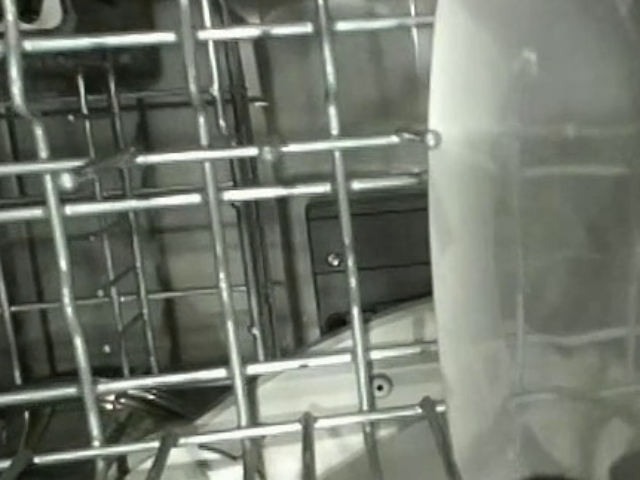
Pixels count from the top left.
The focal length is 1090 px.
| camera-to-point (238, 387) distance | 366 mm |
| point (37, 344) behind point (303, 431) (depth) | 408 mm |
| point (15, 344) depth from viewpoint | 737 mm |
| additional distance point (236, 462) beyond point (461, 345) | 66 mm |
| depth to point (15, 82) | 337 mm |
